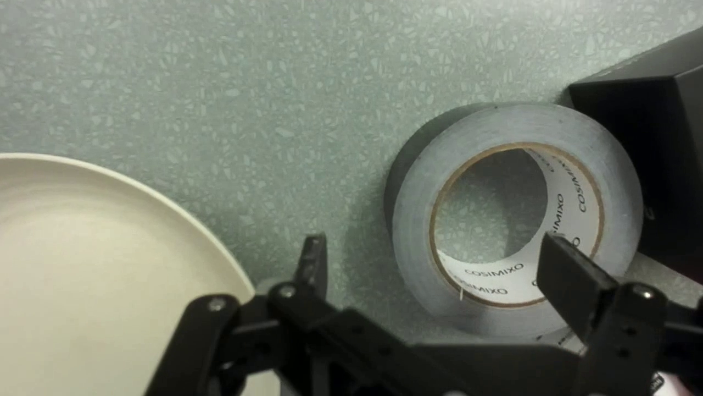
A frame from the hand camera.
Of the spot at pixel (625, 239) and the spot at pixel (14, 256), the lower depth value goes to the spot at pixel (625, 239).
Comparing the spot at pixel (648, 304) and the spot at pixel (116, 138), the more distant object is the spot at pixel (116, 138).
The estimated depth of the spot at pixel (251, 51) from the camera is 222 mm.
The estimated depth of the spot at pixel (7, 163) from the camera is 218 mm.
